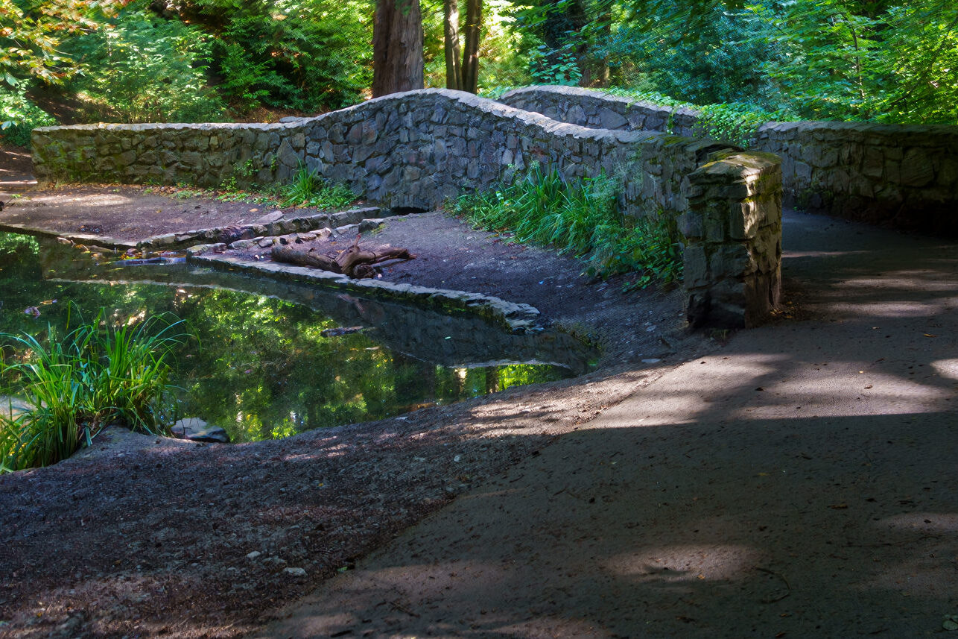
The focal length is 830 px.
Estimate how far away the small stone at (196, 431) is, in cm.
503.9
